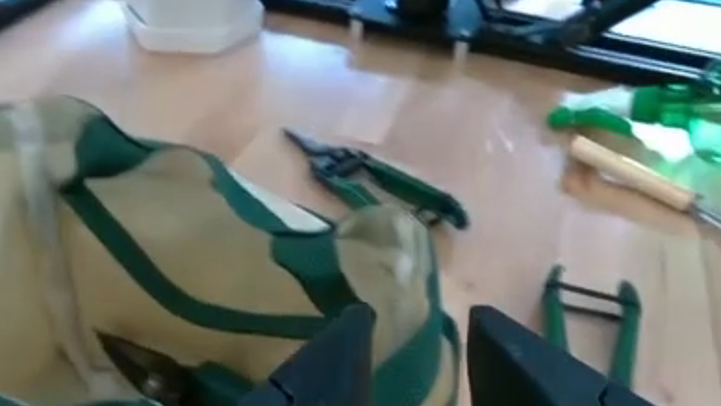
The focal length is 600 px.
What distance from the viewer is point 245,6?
0.573 m

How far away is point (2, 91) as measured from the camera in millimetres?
495

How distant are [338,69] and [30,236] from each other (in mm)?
378

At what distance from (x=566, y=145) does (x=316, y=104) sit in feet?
0.688

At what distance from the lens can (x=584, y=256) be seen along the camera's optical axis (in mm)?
393

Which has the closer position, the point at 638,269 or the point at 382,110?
the point at 638,269

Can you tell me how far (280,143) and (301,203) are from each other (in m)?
0.072

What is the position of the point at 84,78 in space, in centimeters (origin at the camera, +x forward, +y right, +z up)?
(51.7, -23.7, 10.6)

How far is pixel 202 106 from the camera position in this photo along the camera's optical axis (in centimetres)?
49.8

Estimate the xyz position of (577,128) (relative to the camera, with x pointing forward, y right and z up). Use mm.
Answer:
(506, 182, 62)

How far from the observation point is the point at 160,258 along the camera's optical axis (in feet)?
0.755

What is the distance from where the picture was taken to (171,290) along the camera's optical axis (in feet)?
0.764

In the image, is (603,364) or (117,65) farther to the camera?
(117,65)

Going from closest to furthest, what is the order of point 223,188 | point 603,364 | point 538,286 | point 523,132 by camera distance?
point 223,188
point 603,364
point 538,286
point 523,132

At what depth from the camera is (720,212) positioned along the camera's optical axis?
17.09 inches

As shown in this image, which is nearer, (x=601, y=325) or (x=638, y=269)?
(x=601, y=325)

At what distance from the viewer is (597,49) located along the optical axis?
586 mm

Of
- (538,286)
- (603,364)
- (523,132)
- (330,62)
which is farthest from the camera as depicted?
(330,62)

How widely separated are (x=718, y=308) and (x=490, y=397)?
34.5 centimetres

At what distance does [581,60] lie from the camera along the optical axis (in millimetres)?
577

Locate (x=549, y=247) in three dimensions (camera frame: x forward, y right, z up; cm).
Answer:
(39.8, 12.6, -3.0)

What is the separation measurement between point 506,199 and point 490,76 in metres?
0.181

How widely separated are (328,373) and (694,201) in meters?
0.436
